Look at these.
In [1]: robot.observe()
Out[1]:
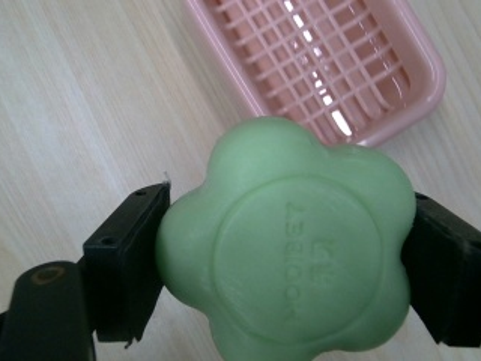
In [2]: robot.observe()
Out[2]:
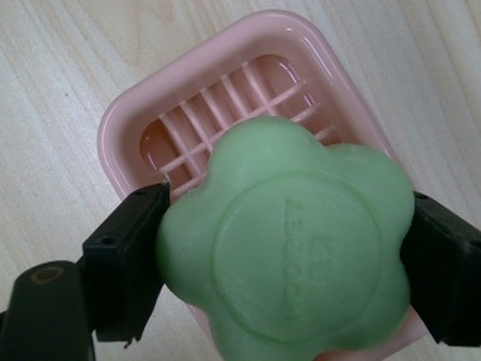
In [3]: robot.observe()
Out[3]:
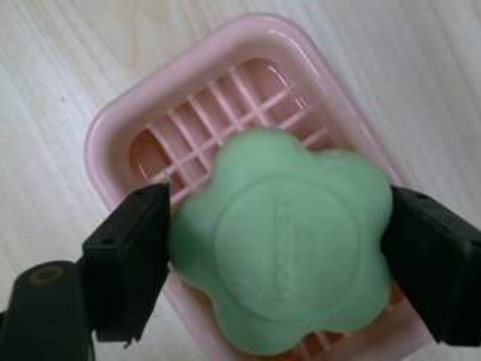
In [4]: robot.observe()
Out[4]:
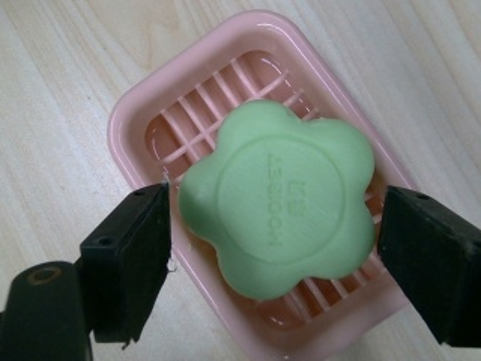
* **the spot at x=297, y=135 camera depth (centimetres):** 9.9
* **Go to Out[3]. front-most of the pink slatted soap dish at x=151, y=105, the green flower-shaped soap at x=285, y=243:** green flower-shaped soap
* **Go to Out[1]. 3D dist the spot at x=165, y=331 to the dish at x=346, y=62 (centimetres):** 16.6
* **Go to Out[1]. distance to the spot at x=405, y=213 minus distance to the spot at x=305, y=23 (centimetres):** -8.4
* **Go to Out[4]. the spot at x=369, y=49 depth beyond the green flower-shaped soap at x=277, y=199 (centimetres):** 5.0
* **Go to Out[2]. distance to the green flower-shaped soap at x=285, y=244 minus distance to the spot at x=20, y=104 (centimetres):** -7.2
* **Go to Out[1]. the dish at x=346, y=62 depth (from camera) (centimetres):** 16.0
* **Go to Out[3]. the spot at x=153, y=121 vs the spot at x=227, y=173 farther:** spot at x=153, y=121
